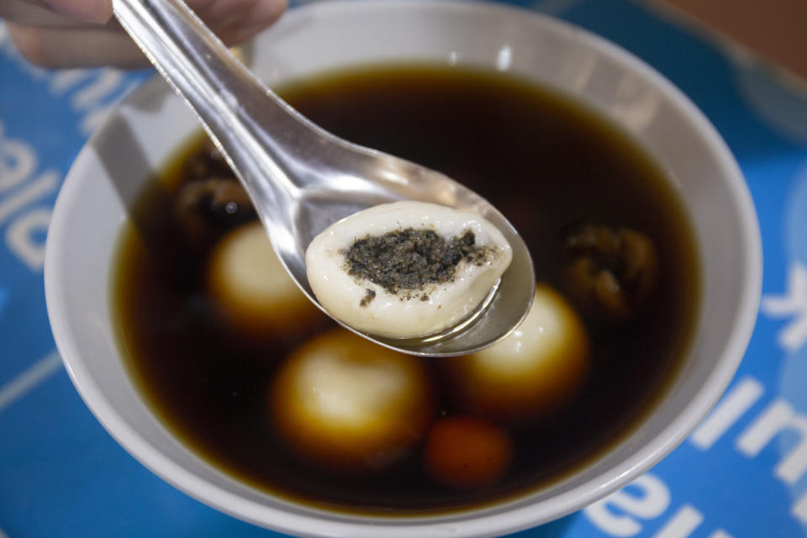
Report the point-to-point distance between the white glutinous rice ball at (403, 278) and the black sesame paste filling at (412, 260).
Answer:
0.004m
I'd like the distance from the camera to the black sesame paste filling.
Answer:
0.176m
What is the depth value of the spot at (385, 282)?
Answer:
0.175m
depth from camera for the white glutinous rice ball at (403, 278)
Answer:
0.175m
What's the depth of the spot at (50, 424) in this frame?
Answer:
0.188m
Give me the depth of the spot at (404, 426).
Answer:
0.181m
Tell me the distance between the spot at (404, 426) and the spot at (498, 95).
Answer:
0.084m
